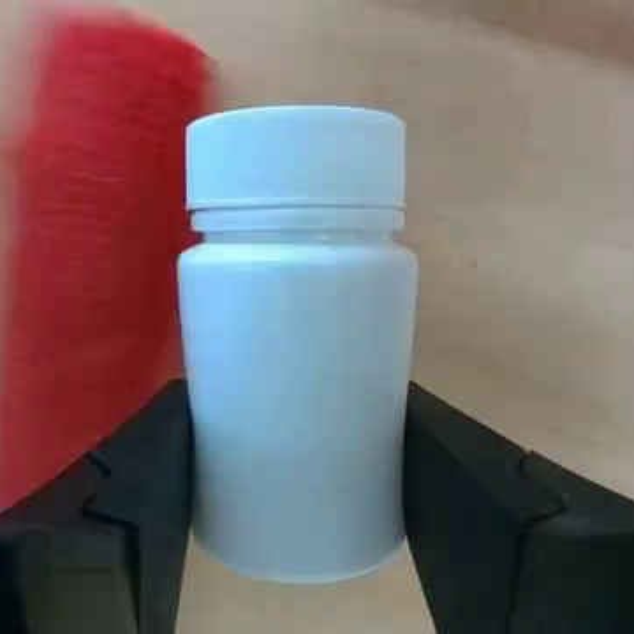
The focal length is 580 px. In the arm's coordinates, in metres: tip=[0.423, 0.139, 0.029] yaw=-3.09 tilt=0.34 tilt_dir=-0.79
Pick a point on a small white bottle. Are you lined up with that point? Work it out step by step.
Small white bottle: pixel (294, 344)
Going straight down, the gripper lands at: (305, 416)
Gap right in the image: about 0.002 m
Gap up in the image: about 0.018 m
Image right, in the arm's axes = (cos(yaw), sin(yaw)) = (cos(-3.09), sin(-3.09)) = (-0.999, -0.052)
Image up, in the arm's axes = (-sin(yaw), cos(yaw)) = (0.052, -0.999)
Move = gap right * image right + gap up * image up = 0.002 * (-0.999, -0.052) + 0.018 * (0.052, -0.999) = (-0.001, -0.018) m
Goal = tip + move = (0.423, 0.139) + (-0.001, -0.018) = (0.422, 0.121) m
Distance to move = sqrt((-0.001)^2 + (-0.018)^2) = 0.018 m
Lined up (within 0.02 m)? 0.018 < 0.02, so yes
